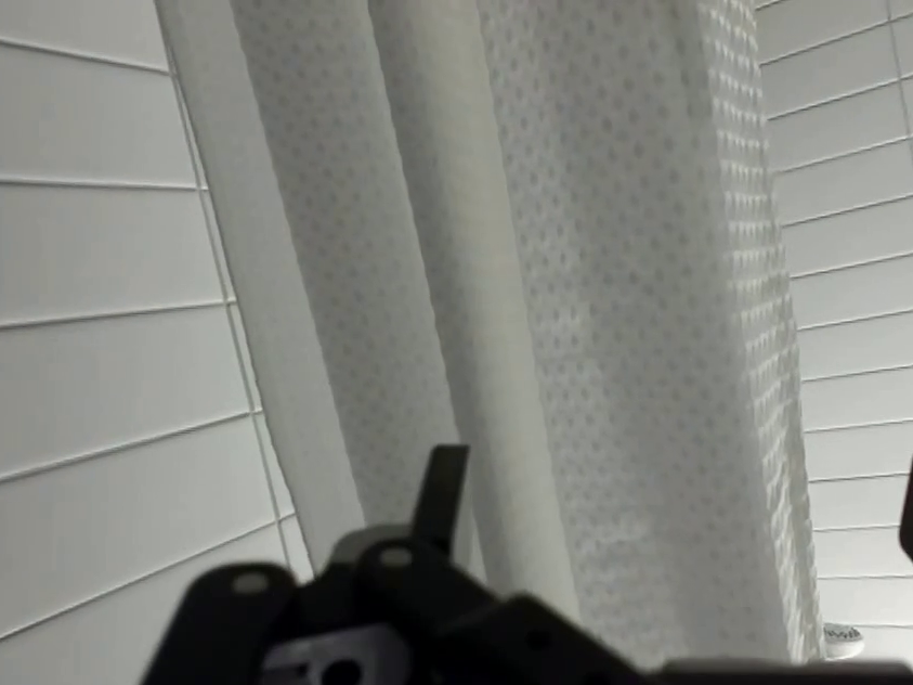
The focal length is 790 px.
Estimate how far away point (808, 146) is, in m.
1.12
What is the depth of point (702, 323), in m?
0.24
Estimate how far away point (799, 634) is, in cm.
27.8
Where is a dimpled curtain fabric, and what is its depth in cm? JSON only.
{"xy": [495, 149], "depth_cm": 27.8}
